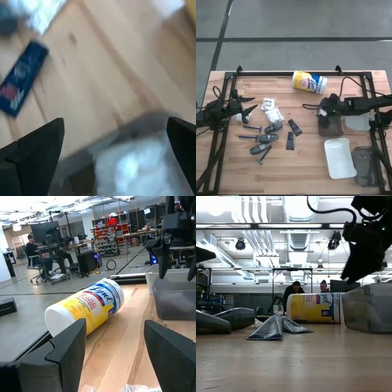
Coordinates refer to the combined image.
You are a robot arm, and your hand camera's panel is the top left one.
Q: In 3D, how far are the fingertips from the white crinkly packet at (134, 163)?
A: about 62 mm
